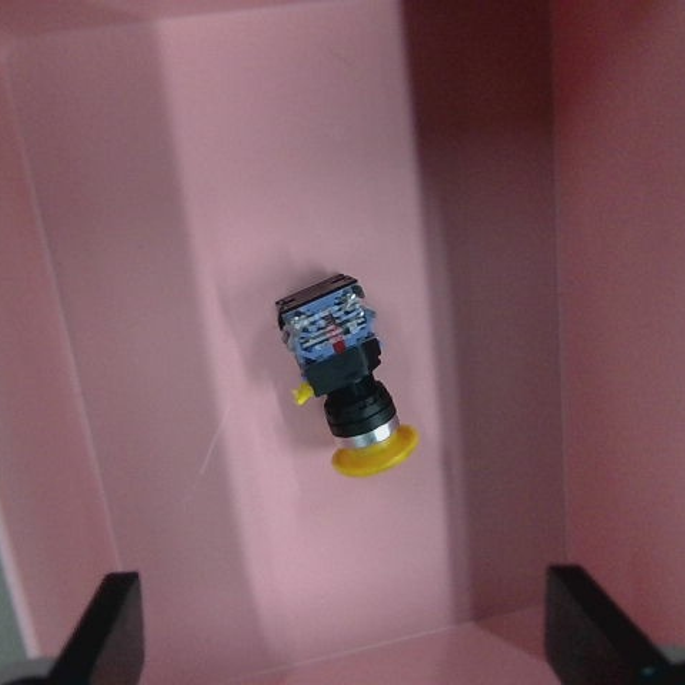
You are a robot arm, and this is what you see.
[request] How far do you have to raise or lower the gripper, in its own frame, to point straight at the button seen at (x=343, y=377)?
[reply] The up/down offset of the button seen at (x=343, y=377) from the tool axis, in the gripper's own frame, is 3.4 cm up.
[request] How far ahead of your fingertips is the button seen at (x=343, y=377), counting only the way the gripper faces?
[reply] The remaining forward travel before the fingers are even with the button seen at (x=343, y=377) is 10.8 cm.
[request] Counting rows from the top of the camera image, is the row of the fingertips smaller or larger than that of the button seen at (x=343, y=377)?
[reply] The row number is larger for the fingertips.
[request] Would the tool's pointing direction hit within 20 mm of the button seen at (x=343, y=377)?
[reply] Nope
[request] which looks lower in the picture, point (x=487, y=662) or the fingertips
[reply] Point (x=487, y=662) is lower in the picture.
